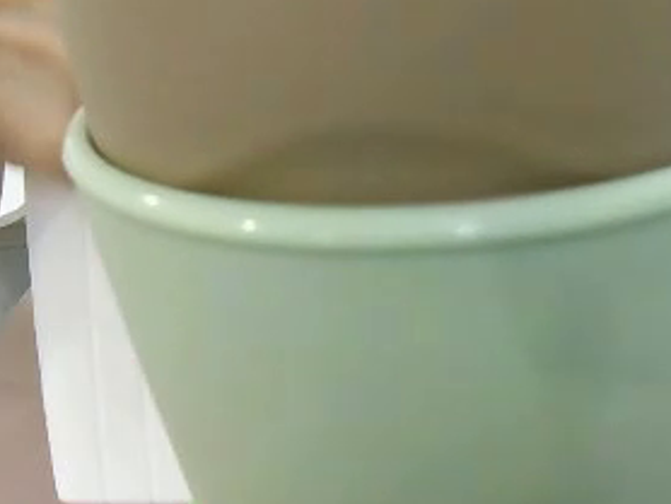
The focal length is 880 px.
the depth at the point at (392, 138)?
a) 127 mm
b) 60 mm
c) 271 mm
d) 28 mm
b
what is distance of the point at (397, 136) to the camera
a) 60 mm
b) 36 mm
a
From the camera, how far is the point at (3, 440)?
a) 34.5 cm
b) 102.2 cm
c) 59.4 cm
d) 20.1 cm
c
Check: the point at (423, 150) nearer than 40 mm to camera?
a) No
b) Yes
a
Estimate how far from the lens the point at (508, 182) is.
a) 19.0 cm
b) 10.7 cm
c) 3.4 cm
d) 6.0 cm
d
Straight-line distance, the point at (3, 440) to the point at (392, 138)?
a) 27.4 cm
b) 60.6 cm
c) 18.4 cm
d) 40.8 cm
b
